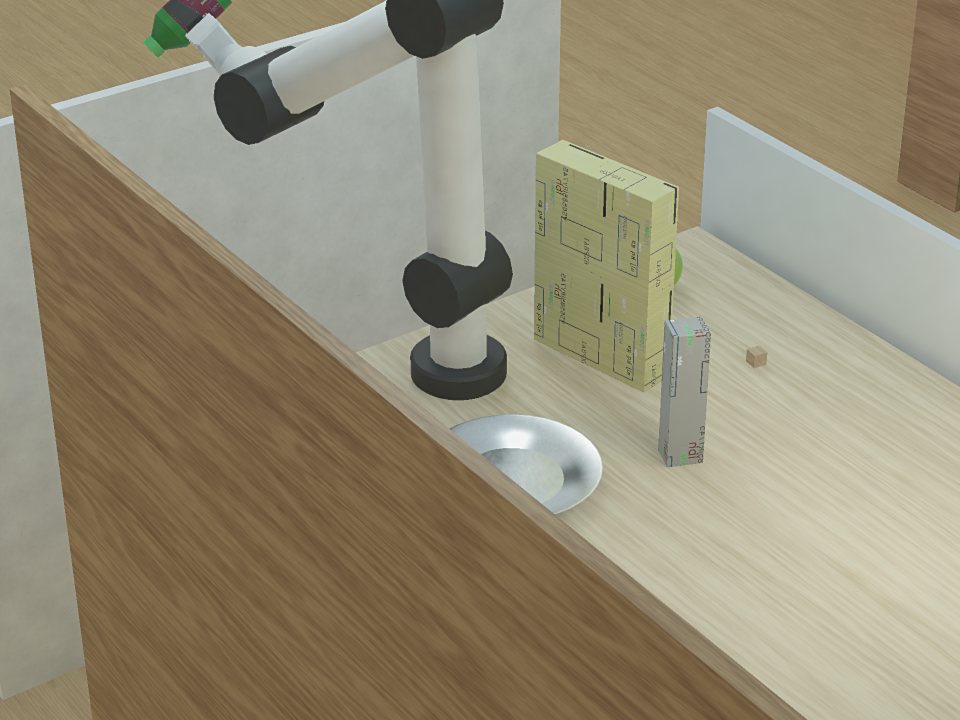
Q: How far away from the viewer does the block at (756, 356) sit (m)? Return JSON.
A: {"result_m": 2.91}
Q: How far back from the lens is the bottle at (174, 29) (m)? Return JSON.
A: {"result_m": 2.95}
Q: Distance between the surface at (624, 297) and the block at (756, 356) please
(in m) Return JSON.
A: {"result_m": 0.22}
Q: How far is the surface at (596, 318) from where the picture was taken (m)? Return JSON.
A: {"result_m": 2.88}
Q: Determine whether the surface at (508, 426) or the surface at (529, 280) is closer to the camera. Return JSON.
A: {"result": "surface at (508, 426)"}
Q: Is the box at (684, 391) at less than 2 metres from the camera? Return JSON.
A: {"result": false}
Q: Roughly how far is the box at (684, 391) from the bottle at (174, 29) in the actual scene (m)? Return JSON.
A: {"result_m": 0.87}
Q: Camera-to-surface at (882, 238) range (m)? Return JSON.
A: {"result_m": 2.94}
